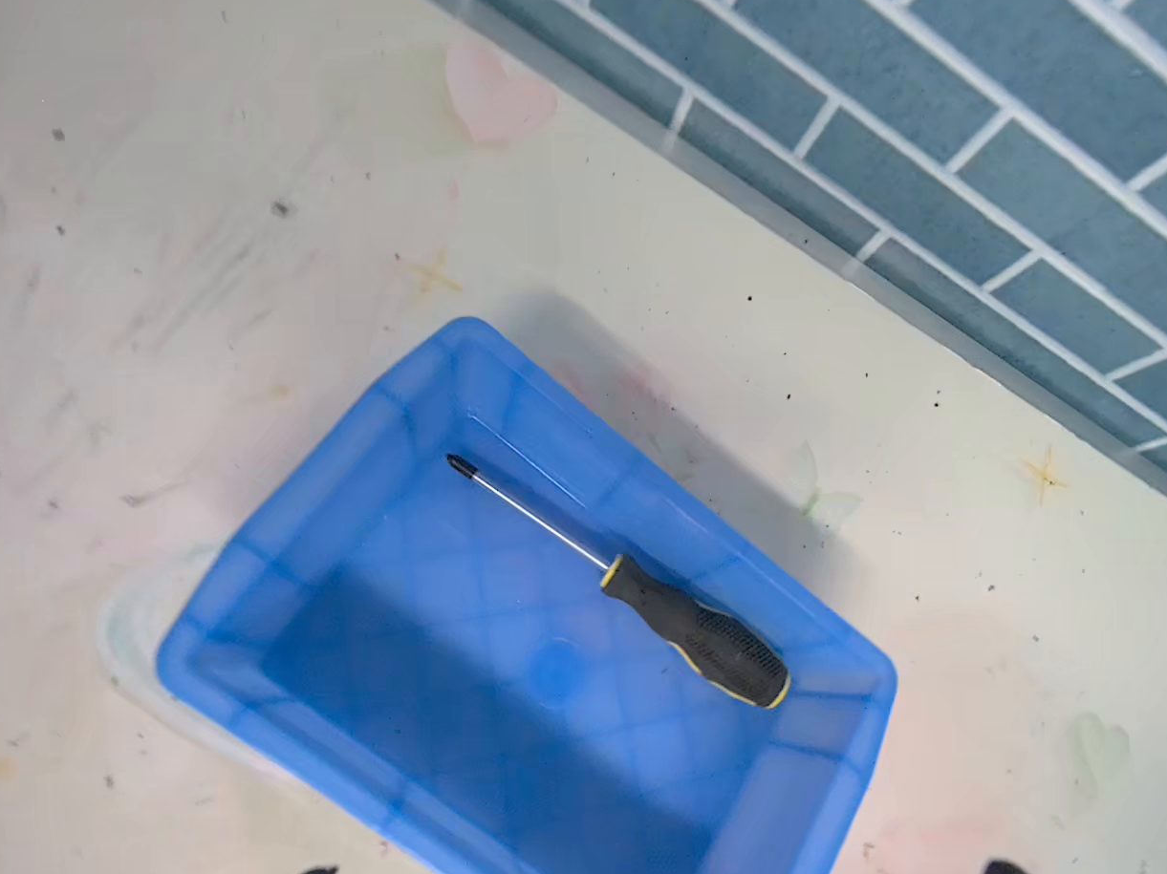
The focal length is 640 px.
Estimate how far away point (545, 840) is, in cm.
23.6
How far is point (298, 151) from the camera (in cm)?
26.9
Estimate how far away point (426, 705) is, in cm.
23.3
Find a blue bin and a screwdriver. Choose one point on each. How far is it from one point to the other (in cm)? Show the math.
Blue bin: pixel (399, 639), depth ≈ 23.5 cm
Screwdriver: pixel (723, 650), depth ≈ 24.9 cm
Offset across the image ≈ 12.0 cm
Depth offset = 24.9 − 23.5 = 1.4 cm
Total distance = √(offset across the image² + depth offset²) = √(12.0² + 1.4²) = 12.1 cm
